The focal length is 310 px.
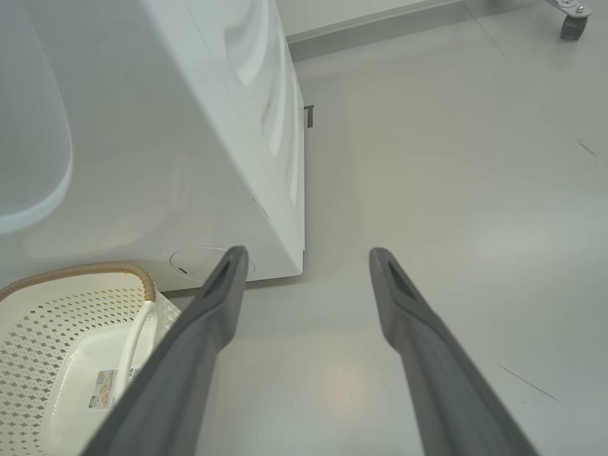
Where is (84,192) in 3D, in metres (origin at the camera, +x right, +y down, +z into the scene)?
(-0.220, -0.035, 0.306)

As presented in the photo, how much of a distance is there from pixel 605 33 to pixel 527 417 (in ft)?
2.759

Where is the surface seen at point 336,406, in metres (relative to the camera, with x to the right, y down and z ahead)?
(0.040, 0.221, 0.370)

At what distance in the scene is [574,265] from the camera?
0.408 meters

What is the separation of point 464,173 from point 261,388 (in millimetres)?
477

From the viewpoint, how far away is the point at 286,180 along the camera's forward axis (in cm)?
45.5

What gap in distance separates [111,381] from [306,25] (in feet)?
2.910

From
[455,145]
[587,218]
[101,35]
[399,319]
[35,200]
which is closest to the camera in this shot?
[399,319]

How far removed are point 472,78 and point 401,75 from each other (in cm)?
15.7

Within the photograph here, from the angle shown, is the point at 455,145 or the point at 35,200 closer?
the point at 35,200

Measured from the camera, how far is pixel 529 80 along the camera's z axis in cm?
64.8

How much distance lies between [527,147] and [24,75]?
2.217ft

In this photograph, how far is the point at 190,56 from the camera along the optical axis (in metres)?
0.223

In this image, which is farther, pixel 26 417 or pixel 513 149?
pixel 513 149

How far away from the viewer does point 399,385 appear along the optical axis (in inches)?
14.52

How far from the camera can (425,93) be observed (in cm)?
70.7

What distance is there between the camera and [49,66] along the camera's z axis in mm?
226

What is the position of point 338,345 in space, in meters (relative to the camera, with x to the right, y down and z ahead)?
(0.047, 0.161, 0.417)

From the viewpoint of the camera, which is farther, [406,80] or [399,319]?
[406,80]

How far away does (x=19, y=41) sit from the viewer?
0.214m

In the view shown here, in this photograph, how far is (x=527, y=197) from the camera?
487mm

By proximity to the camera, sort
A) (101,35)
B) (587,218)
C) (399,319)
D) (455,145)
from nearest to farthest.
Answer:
1. (399,319)
2. (101,35)
3. (587,218)
4. (455,145)

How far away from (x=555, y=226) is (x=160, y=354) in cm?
54.8
